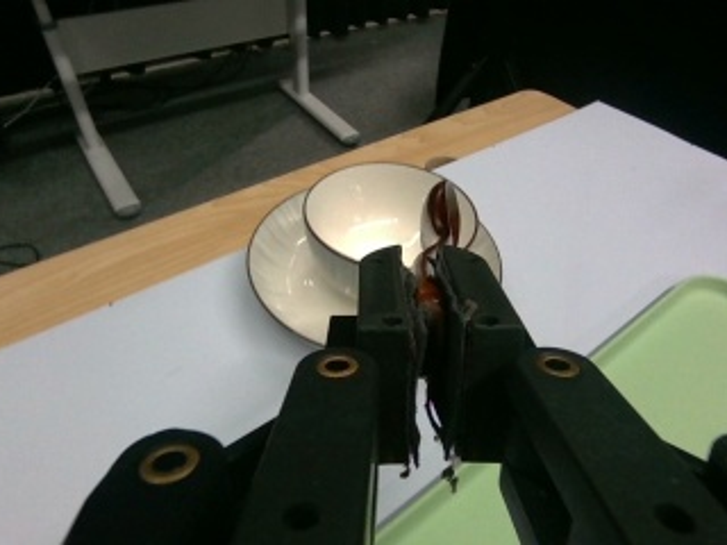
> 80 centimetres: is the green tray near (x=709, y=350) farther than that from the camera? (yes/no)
No
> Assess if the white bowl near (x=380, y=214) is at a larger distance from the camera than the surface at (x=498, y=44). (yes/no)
No
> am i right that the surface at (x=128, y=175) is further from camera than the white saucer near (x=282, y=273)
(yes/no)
Yes
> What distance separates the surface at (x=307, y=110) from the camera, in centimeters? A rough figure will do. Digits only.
175
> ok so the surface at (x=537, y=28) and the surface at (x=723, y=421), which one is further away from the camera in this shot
surface at (x=537, y=28)
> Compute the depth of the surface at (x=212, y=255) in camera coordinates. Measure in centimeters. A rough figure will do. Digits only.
42
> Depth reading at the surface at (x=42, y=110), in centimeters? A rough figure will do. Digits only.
175
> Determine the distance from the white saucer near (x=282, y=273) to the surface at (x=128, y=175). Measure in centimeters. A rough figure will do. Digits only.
132
